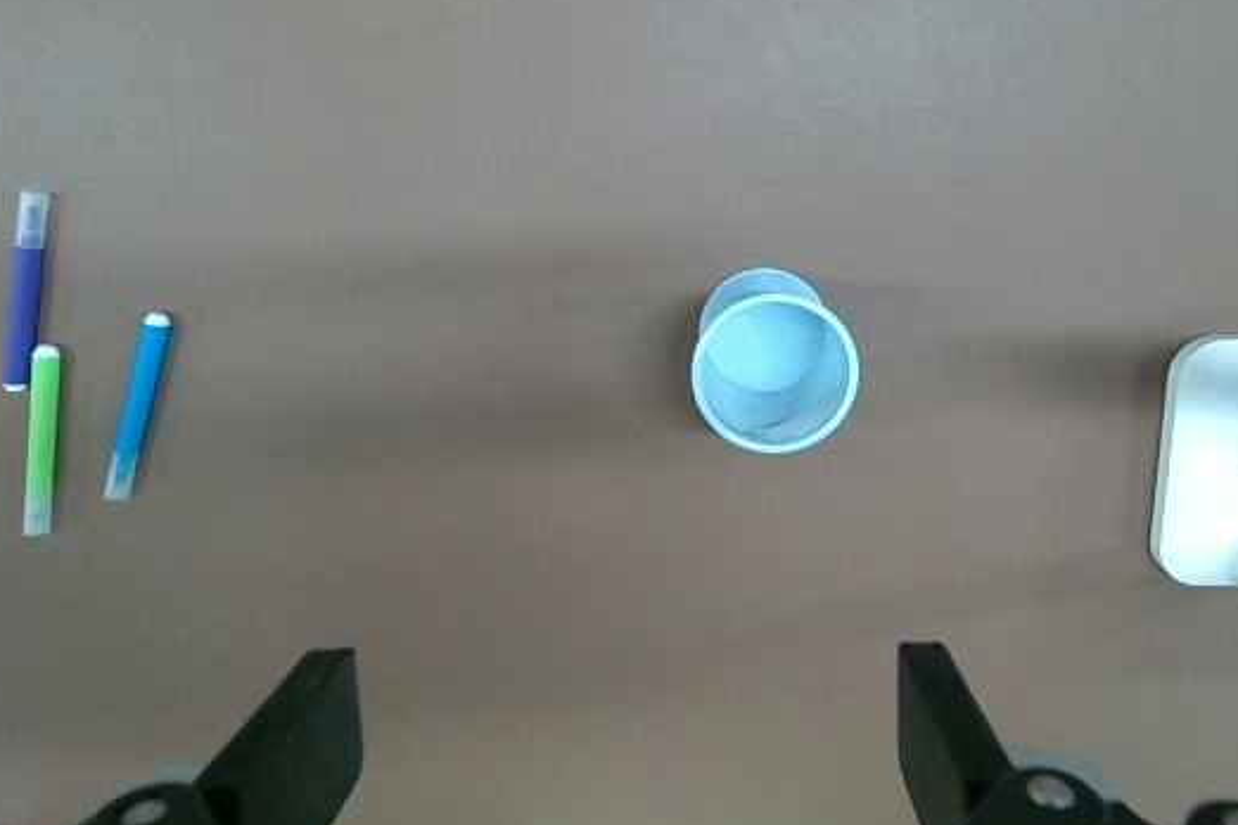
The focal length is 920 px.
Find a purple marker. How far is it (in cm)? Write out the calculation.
Position in the image: (24, 314)
Opposite edges: (16, 390), (36, 192)
Apparent size = sqrt((36 - 16)**2 + (390 - 192)**2) = 199 px
Actual size ~ 13.0 cm
Distance from the camera = focal length * actual size / apparent size = 920 * 13.0 / 199 = 60.1 cm
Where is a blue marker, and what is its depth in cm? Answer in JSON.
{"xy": [155, 325], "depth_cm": 58.3}
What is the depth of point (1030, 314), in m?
0.584
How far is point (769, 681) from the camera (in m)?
0.642
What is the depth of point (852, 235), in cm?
57.6
